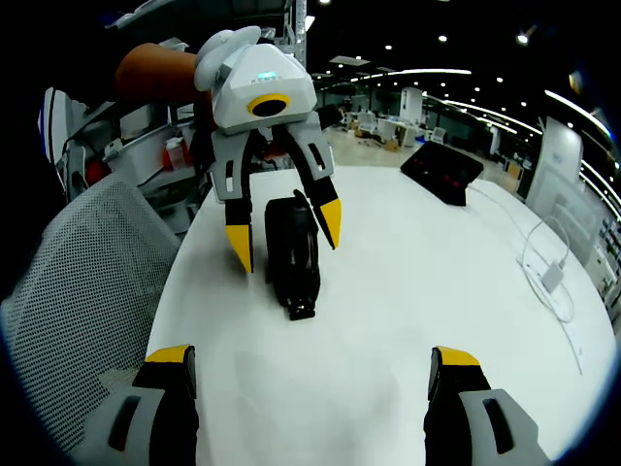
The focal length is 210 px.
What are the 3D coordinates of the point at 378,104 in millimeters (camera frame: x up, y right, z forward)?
(3937, 1828, 4484)

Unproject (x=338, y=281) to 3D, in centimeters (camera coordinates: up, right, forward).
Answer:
(-3.8, 2.8, 22.4)

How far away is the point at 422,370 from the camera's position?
0.138 metres

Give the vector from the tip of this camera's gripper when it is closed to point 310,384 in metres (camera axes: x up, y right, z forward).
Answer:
(-0.047, -0.005, 0.011)

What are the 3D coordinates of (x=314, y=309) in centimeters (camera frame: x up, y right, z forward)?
(-6.1, 0.2, 19.6)

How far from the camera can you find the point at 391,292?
0.681 feet

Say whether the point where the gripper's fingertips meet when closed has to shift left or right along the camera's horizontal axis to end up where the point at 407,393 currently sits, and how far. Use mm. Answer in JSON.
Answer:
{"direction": "right", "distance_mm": 73}

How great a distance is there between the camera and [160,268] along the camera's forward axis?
24.0 cm

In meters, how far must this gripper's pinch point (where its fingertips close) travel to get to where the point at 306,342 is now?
0.049

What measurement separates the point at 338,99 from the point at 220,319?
6.048 metres

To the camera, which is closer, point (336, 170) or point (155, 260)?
point (155, 260)

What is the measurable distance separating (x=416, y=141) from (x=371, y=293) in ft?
15.177

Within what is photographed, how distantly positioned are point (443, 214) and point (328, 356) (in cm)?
34.5

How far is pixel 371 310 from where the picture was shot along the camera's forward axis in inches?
7.56

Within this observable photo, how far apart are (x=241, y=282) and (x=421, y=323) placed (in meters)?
0.200

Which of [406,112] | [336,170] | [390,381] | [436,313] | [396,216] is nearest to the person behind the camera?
[390,381]

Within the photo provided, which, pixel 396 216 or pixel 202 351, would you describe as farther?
pixel 396 216

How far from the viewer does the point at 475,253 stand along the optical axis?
0.253 meters

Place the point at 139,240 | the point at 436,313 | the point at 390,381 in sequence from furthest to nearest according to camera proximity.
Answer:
the point at 139,240 → the point at 436,313 → the point at 390,381

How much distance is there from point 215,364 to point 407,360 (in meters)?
0.168

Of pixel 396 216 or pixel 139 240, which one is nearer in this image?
pixel 139 240

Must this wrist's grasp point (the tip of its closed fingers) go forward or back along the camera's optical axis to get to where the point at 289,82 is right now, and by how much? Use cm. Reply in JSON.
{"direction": "back", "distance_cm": 2.3}

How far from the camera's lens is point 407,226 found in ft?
0.988

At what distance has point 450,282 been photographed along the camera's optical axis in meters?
0.213

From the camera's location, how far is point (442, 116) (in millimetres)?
3767

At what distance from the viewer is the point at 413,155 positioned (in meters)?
0.526

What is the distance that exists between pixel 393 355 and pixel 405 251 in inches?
5.74
